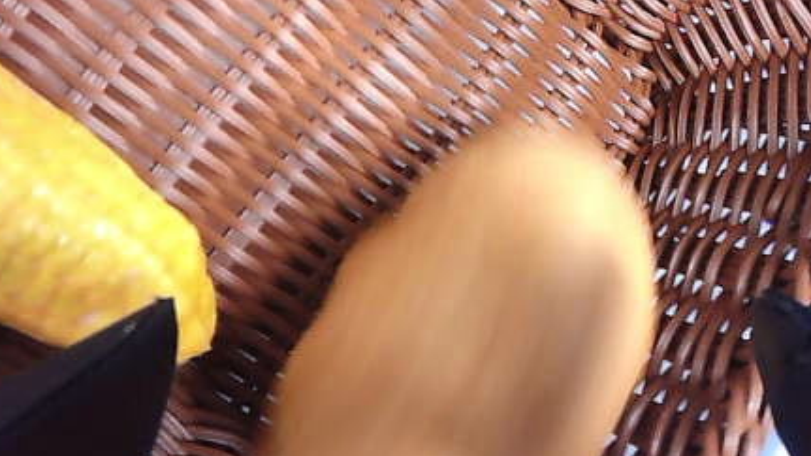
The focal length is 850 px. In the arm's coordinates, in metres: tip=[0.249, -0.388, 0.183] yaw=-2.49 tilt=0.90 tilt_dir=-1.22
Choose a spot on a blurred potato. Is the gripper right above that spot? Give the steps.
Blurred potato: pixel (463, 396)
Spot straight below the gripper: (334, 433)
Gap right in the picture ≈ 0.028 m
Gap up in the picture ≈ 0.007 m
Picture right, in the arm's axes = (cos(yaw), sin(yaw)) = (cos(-2.49), sin(-2.49)) = (-0.795, -0.606)
Picture up, in the arm's axes = (-sin(yaw), cos(yaw)) = (0.606, -0.795)
Move = gap right * picture right + gap up * picture up = 0.028 * (-0.795, -0.606) + 0.007 * (0.606, -0.795) = (-0.018, -0.023) m
Target = tip + move = (0.249, -0.388) + (-0.018, -0.023) = (0.231, -0.411) m
Length of the move = sqrt((-0.018)^2 + (-0.023)^2) = 0.029 m
Lined up (within 0.02 m)? 0.029 >= 0.02, so no
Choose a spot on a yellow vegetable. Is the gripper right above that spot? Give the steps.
Yellow vegetable: pixel (4, 208)
Spot straight below the gripper: (334, 433)
Gap right in the picture ≈ -0.080 m
Gap up in the picture ≈ 0.040 m
Picture right, in the arm's axes = (cos(yaw), sin(yaw)) = (cos(-2.49), sin(-2.49)) = (-0.795, -0.606)
Picture up, in the arm's axes = (-sin(yaw), cos(yaw)) = (0.606, -0.795)
Move = gap right * picture right + gap up * picture up = -0.080 * (-0.795, -0.606) + 0.040 * (0.606, -0.795) = (0.088, 0.017) m
Target = tip + move = (0.249, -0.388) + (0.088, 0.017) = (0.337, -0.371) m
Length of the move = sqrt(0.088^2 + 0.017^2) = 0.090 m
Lined up (within 0.02 m)? 0.090 >= 0.02, so no
